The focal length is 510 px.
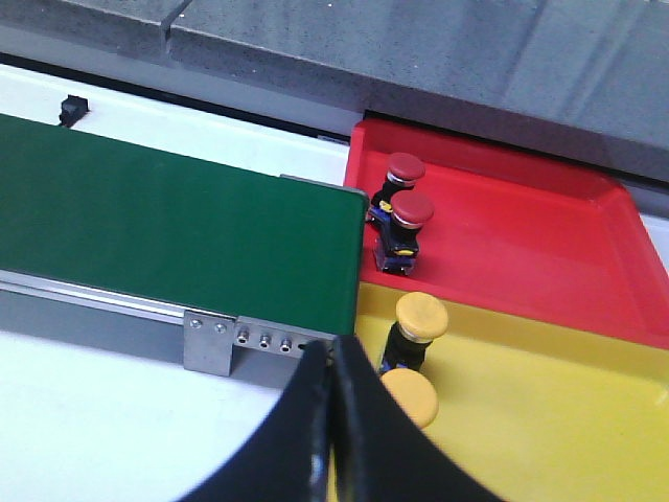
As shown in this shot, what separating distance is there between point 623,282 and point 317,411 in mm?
535

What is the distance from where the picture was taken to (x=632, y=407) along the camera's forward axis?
1.385ft

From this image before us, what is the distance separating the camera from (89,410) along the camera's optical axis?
1.122 ft

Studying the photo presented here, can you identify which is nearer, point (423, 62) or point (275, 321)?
point (275, 321)

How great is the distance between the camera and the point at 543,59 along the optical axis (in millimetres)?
673

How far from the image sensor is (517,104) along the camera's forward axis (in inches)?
22.25

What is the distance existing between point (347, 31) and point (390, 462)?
60.9cm

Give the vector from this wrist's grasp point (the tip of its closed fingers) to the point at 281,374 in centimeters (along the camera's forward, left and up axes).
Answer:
(27.1, 4.0, -7.0)

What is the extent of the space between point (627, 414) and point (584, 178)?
28.6 cm

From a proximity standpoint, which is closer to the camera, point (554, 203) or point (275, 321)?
point (275, 321)

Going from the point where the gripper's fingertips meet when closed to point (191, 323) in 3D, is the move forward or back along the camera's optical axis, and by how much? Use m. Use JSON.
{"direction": "forward", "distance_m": 0.219}

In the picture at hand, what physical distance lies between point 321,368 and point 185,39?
0.522 meters

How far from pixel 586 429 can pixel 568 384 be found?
0.124 feet

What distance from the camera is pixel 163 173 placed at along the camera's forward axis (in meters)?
0.411

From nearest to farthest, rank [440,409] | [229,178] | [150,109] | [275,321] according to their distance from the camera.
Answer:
[275,321]
[440,409]
[229,178]
[150,109]

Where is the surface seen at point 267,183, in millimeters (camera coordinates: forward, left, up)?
(427, 53, 46)

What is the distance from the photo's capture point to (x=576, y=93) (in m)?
0.614

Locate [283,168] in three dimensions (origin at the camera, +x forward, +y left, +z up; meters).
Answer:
(0.562, 0.052, 0.076)

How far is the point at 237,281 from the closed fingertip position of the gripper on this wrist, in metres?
0.243

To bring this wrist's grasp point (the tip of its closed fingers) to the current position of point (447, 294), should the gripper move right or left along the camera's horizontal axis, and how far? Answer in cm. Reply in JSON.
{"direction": "right", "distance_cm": 9.5}

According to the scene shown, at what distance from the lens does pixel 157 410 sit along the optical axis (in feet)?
1.150

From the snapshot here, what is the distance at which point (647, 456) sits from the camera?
392 mm

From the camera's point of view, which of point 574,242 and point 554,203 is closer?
point 574,242

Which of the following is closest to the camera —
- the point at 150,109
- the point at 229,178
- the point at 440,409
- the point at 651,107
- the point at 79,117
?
the point at 440,409

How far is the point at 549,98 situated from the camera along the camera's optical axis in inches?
23.21

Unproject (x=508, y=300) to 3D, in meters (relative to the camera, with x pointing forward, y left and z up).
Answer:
(0.480, -0.165, -0.057)

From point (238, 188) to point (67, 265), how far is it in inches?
5.42
